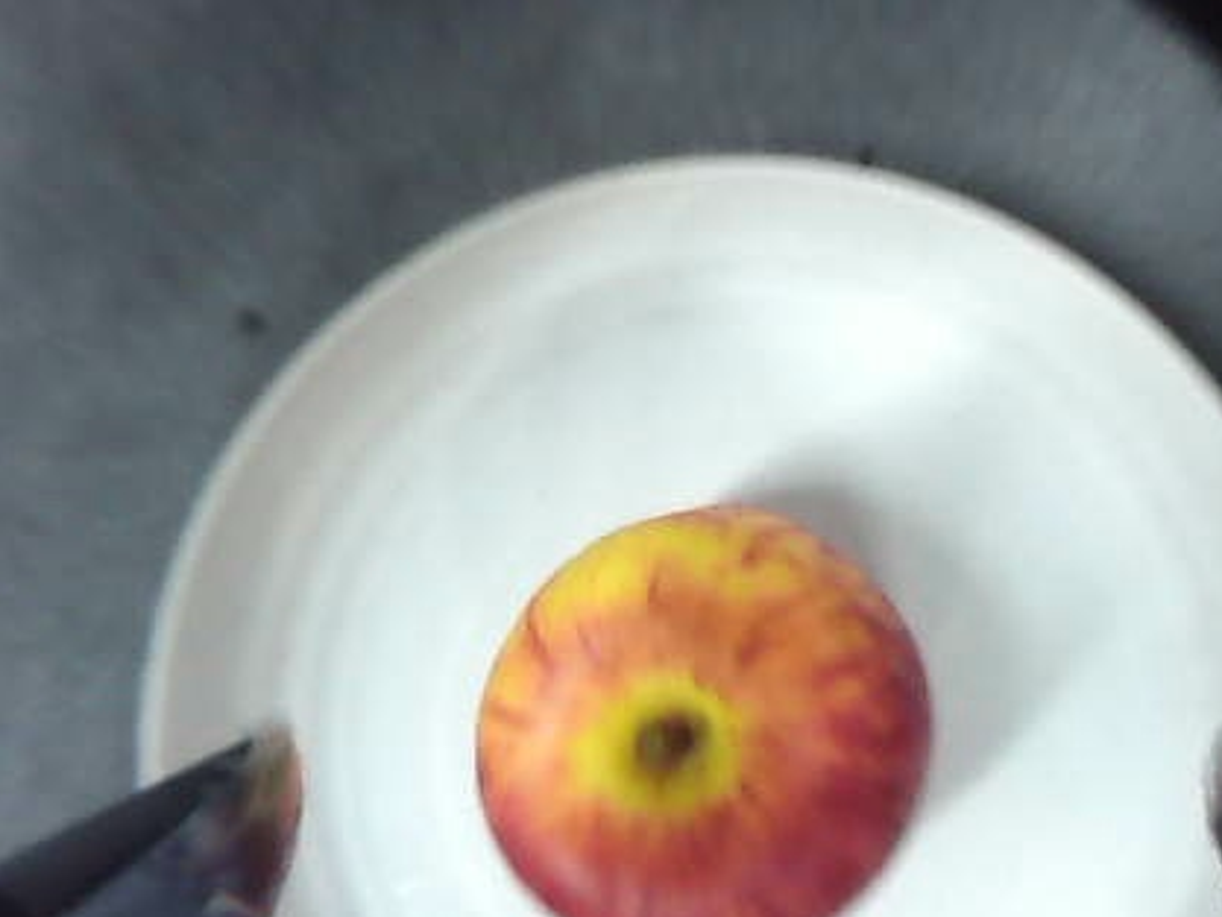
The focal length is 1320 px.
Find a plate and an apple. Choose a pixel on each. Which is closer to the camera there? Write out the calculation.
Plate: pixel (830, 344), depth ≈ 24.2 cm
Apple: pixel (704, 730), depth ≈ 17.7 cm
Depths: 17.7 < 24.2
Closer to the camera: apple
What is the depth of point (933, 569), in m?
0.244
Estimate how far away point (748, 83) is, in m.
0.250
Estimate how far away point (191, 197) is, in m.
0.253
